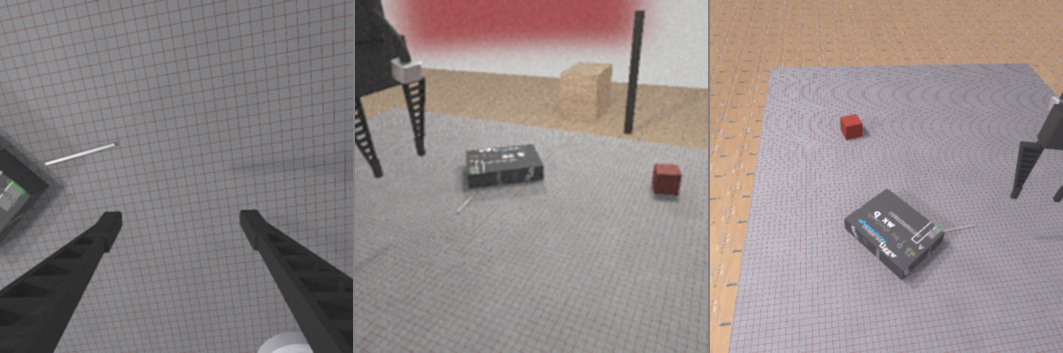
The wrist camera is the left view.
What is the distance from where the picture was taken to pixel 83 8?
0.23 m

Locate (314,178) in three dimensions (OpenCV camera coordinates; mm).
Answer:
(145, 2, 260)

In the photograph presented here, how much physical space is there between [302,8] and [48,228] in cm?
33.9

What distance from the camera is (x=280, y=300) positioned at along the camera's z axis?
0.991 ft

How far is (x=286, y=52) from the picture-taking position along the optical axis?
231 millimetres

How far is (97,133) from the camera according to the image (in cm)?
26.1

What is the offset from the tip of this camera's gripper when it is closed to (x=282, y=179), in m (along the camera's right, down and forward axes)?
(0.109, -0.021, 0.113)

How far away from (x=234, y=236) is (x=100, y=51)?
0.23 m

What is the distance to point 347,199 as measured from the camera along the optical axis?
264mm

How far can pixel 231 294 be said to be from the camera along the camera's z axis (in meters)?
0.30

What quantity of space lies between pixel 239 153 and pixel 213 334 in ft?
0.77

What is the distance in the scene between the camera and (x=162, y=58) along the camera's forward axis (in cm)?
23.8

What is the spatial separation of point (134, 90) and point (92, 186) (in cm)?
11.1

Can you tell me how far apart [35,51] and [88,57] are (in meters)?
0.05

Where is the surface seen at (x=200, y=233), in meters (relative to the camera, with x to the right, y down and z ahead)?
(0.028, 0.064, 0.284)

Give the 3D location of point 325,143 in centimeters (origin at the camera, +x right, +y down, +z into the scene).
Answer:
(14.9, -3.3, 25.0)

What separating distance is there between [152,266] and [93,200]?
0.340 feet

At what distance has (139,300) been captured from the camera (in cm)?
31.3

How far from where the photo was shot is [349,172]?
25.6cm
